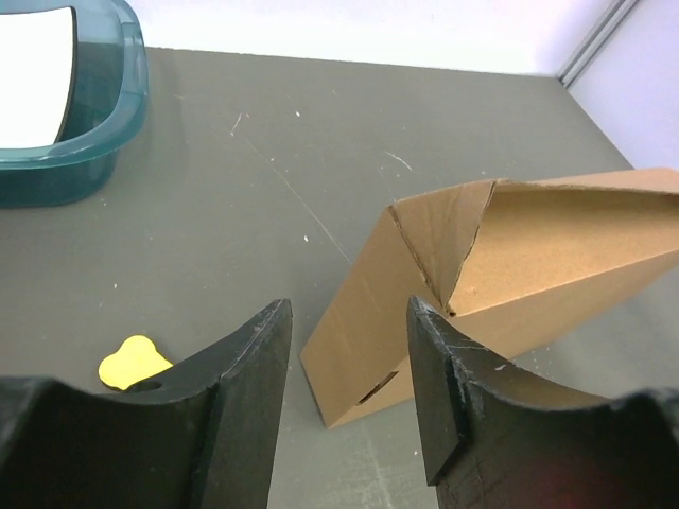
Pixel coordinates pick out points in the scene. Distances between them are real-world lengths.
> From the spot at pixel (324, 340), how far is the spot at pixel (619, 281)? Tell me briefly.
Straight line: 19.3cm.
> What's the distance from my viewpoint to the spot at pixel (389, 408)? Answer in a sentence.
I'd estimate 33.3cm.
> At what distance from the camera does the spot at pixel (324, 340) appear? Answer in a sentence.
It's roughly 28.1cm from the lens.
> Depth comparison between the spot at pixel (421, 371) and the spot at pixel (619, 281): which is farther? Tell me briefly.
The spot at pixel (619, 281), I'd say.
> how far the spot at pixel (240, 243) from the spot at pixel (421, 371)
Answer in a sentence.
It's about 29.2cm.
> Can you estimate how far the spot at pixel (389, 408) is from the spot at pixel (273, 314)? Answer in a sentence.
It comes to 24.1cm.
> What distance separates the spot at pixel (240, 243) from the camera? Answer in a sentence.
That's 38.0cm.
